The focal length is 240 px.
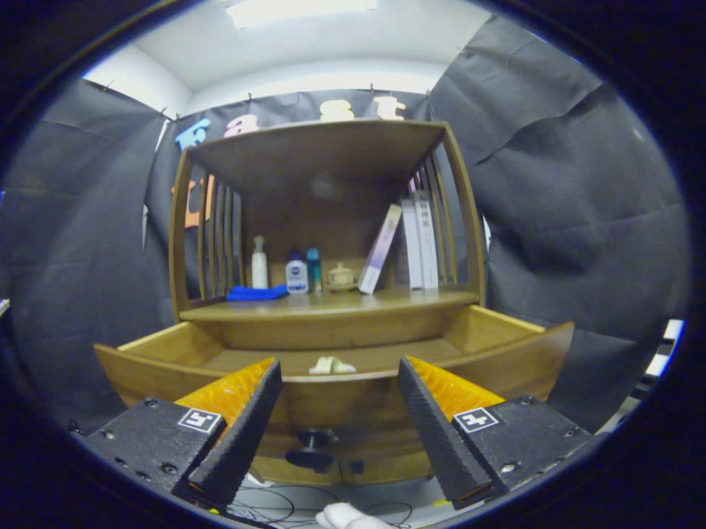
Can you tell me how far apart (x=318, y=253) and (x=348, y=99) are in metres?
1.221

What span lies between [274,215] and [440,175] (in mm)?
497

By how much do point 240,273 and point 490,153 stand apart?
1.131m

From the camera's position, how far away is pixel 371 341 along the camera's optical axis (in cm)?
41.5

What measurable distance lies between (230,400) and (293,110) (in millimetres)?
1539

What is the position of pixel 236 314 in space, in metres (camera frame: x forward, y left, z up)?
(0.353, 0.194, -0.095)

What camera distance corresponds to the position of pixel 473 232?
36.4 centimetres

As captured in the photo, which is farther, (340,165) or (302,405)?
(340,165)

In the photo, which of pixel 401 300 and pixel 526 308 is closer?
pixel 401 300

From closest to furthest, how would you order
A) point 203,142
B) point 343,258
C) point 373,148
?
point 203,142, point 373,148, point 343,258

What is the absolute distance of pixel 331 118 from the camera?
1086 mm

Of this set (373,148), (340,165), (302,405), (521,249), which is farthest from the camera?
(521,249)

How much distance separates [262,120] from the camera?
41.78 inches

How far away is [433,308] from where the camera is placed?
1.167 feet

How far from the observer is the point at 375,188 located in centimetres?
71.5

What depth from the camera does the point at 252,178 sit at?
1.866 ft

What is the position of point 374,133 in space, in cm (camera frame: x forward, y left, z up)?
(41.2, -4.7, 30.8)

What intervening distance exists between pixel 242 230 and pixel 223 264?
0.187 meters

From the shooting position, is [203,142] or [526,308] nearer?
[203,142]

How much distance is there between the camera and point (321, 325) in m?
0.407

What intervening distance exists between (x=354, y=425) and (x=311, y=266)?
0.550 metres

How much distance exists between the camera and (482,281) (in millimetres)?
351

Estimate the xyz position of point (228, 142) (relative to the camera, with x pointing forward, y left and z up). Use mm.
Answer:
(366, 248, 285)
